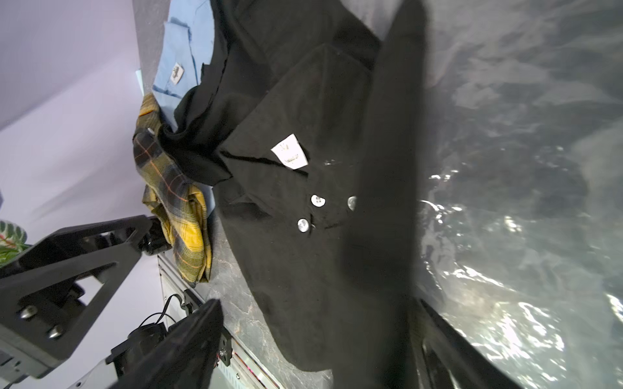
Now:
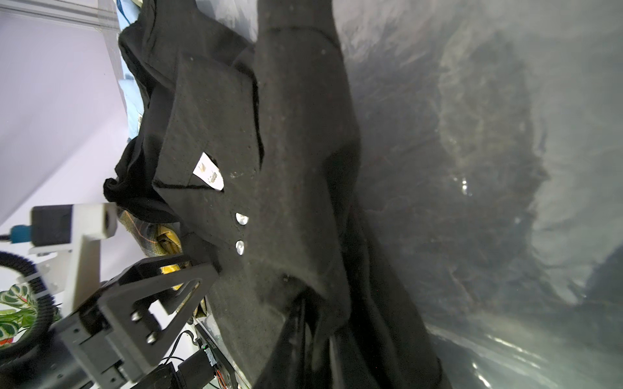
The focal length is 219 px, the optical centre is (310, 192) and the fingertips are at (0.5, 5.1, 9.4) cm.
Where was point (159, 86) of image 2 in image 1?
[238, 44]
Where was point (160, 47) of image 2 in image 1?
[256, 7]
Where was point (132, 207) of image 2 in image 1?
[181, 160]
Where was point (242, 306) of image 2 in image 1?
[292, 276]
